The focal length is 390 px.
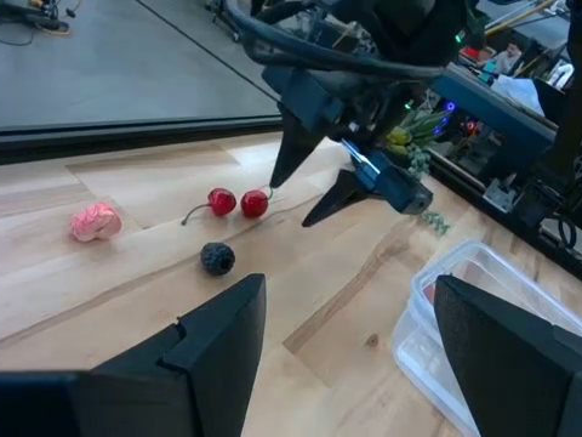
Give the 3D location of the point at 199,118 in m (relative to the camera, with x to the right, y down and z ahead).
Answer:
(-0.104, -0.115, 0.458)

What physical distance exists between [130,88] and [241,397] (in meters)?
2.374

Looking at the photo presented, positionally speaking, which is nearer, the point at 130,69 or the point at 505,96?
the point at 505,96

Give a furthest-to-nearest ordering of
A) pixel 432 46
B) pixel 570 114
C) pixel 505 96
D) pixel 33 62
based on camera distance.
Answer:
pixel 33 62 → pixel 505 96 → pixel 570 114 → pixel 432 46

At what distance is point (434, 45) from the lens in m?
0.270

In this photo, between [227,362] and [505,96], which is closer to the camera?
[227,362]

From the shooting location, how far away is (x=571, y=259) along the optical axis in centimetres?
68.6

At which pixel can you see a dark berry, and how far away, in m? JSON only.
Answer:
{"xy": [216, 257], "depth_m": 0.284}

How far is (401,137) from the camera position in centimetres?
55.3

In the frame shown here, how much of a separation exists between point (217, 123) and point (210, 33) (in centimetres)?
342.2

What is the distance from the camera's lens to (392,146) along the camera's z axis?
54.6 cm

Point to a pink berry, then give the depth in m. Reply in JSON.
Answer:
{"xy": [95, 221], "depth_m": 0.263}

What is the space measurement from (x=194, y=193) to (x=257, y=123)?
20.4 cm

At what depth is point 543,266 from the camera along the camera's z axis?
25.03 inches

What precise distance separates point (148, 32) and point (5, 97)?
59.97 inches

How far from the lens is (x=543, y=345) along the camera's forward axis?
63mm

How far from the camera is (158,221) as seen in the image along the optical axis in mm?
314

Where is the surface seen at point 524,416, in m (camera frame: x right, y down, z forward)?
(0.041, 0.035, 0.065)

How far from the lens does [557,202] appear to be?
641 mm
